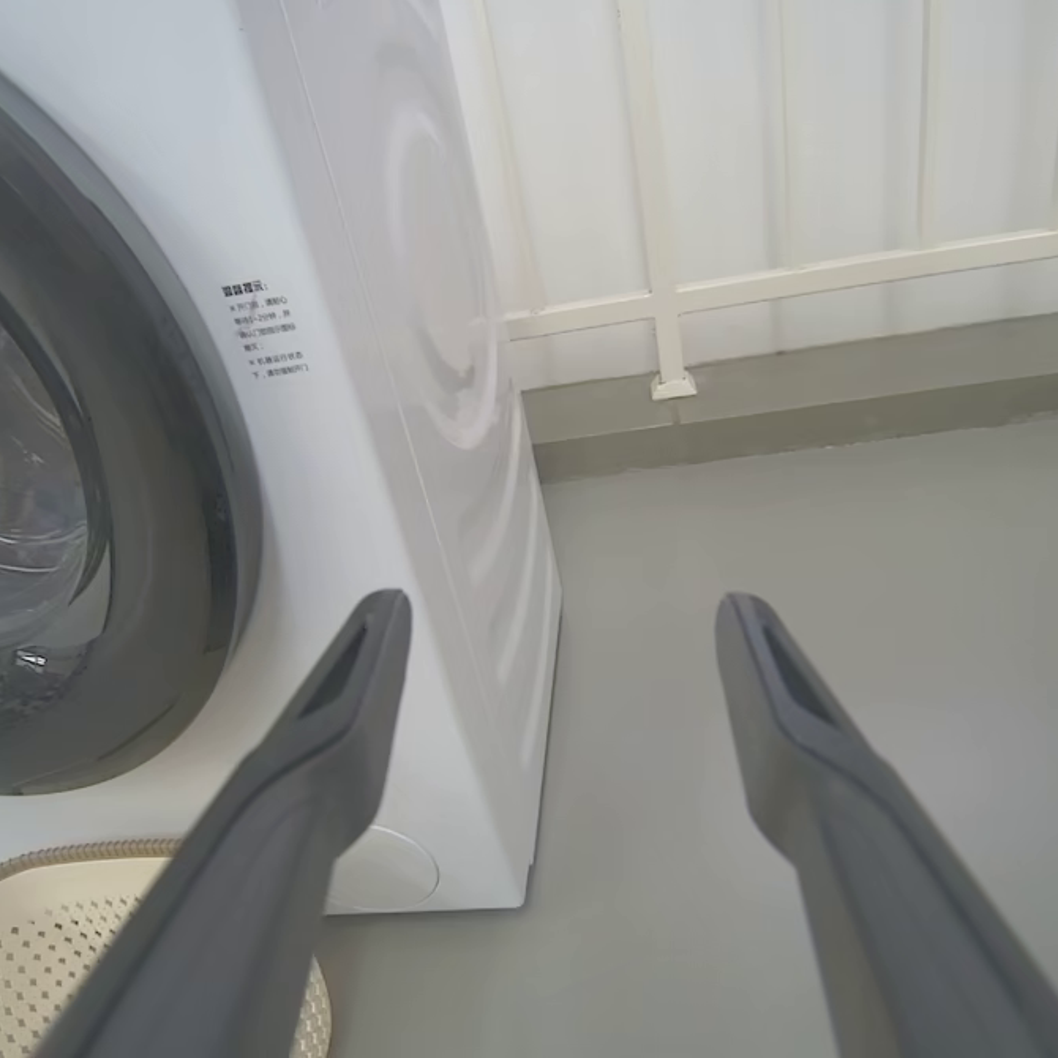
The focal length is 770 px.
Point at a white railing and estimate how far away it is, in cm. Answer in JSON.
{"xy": [987, 255], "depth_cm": 123.9}
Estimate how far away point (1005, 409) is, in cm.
118.5
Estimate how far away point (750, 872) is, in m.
0.624
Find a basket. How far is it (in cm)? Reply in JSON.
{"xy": [18, 934], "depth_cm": 59.5}
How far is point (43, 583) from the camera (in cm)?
47.8
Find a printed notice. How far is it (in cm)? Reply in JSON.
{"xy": [264, 318], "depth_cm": 37.9}
